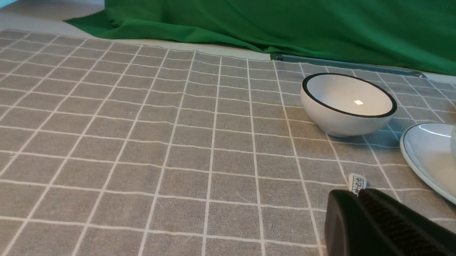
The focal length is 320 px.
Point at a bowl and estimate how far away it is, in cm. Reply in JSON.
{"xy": [364, 102], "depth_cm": 42.3}
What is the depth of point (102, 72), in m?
0.488
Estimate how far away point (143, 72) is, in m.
0.505
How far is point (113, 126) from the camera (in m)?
0.381
